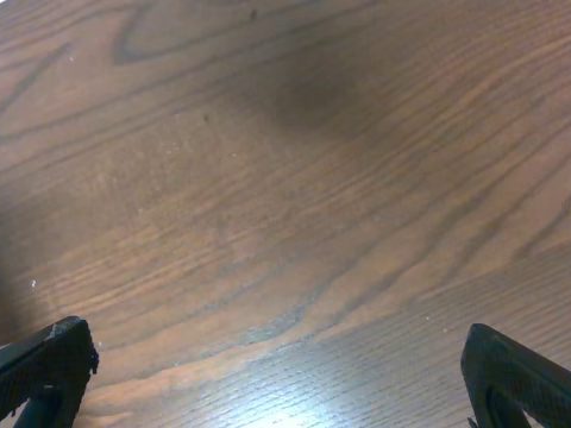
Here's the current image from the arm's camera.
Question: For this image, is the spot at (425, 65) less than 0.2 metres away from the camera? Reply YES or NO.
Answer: NO

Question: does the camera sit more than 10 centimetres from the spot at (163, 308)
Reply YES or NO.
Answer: YES

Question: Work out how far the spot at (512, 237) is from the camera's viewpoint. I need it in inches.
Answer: 10.1 inches

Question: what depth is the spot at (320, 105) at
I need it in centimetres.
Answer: 27.8 centimetres

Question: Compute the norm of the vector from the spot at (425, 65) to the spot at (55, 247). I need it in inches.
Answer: 12.0 inches

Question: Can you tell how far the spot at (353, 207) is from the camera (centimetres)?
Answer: 26.9 centimetres

